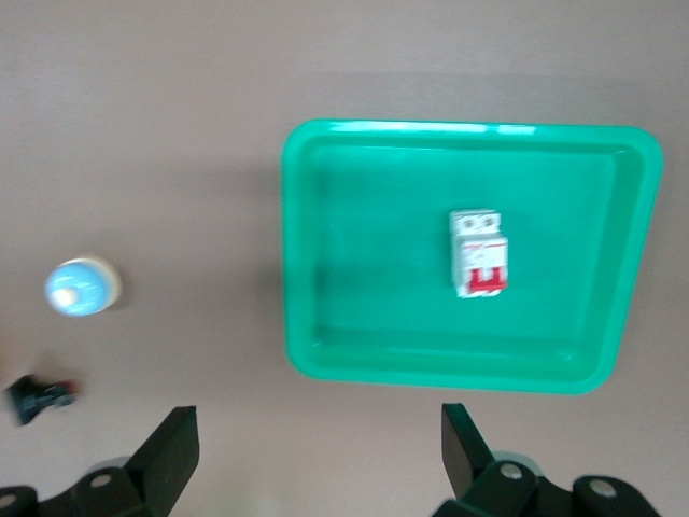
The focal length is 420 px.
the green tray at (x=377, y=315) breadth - 32.7 cm
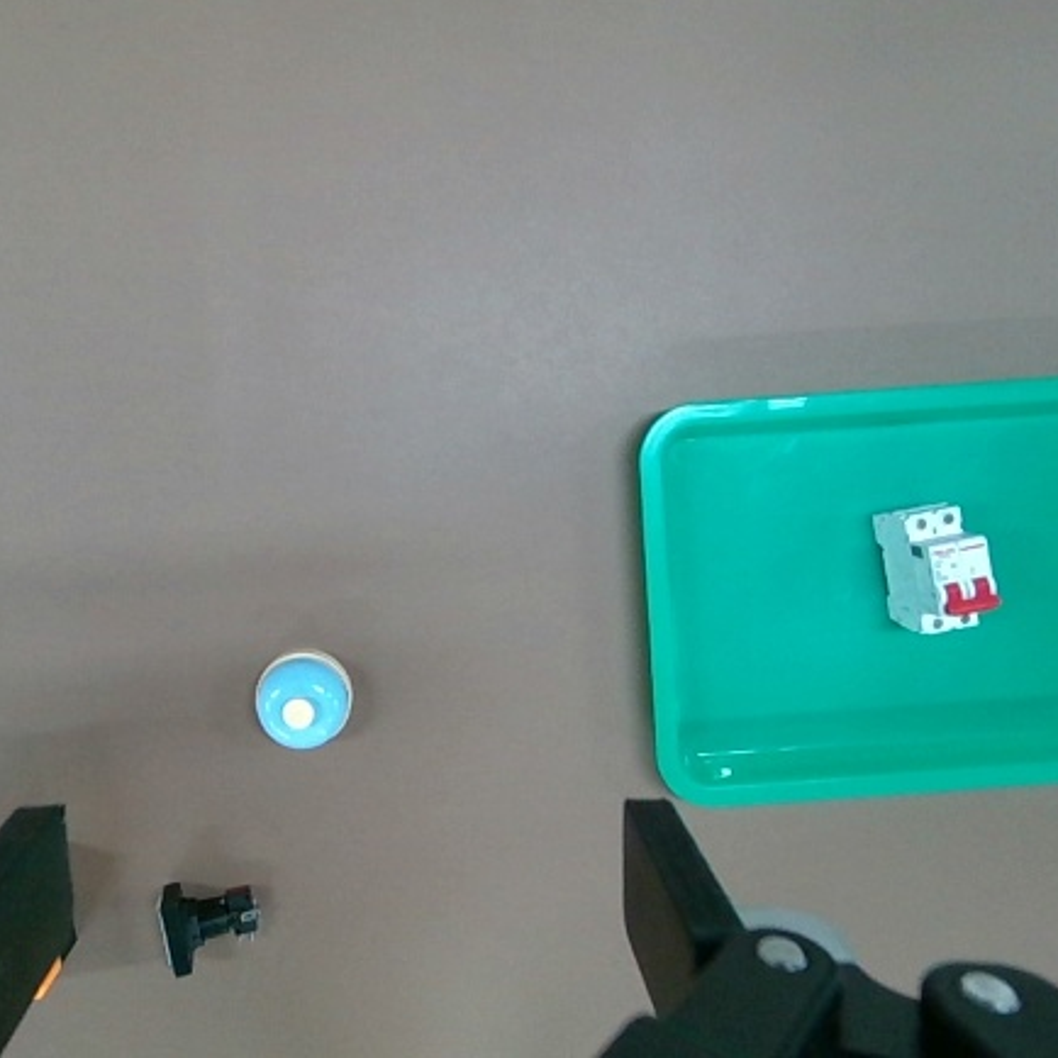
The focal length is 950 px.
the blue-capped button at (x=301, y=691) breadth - 5.9 cm
